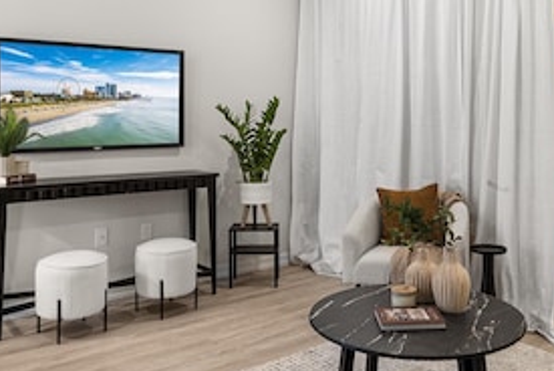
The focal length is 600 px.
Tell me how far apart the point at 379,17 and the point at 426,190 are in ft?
4.76

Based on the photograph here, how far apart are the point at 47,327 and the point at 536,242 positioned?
3.05 meters

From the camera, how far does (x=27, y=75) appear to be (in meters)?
4.05

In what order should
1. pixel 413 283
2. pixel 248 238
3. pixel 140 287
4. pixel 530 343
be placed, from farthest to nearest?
pixel 248 238, pixel 140 287, pixel 530 343, pixel 413 283

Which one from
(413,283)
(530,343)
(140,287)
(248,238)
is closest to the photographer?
(413,283)

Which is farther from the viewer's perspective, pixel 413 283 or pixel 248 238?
pixel 248 238

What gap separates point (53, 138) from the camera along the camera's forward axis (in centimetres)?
420

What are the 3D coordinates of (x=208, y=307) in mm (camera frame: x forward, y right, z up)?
(4257, -443, -818)

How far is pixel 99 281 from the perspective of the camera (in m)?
3.69

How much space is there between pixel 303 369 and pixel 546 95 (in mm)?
2066

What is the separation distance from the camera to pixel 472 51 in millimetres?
3777

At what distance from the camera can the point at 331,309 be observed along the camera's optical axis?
8.64ft

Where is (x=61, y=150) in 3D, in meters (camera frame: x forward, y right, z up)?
(4.22, -1.42, 0.25)

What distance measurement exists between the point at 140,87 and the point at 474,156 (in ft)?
8.00

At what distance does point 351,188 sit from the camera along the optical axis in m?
4.79

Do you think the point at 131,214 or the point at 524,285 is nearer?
the point at 524,285

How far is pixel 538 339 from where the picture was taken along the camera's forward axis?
3.43 metres

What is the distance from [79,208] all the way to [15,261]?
1.64 ft

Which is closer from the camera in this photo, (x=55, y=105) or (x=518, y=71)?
(x=518, y=71)

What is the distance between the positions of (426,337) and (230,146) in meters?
2.97

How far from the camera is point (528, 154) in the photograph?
11.4ft

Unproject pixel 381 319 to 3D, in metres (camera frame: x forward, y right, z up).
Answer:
(2.41, 0.43, -0.53)

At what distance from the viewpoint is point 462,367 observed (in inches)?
87.6
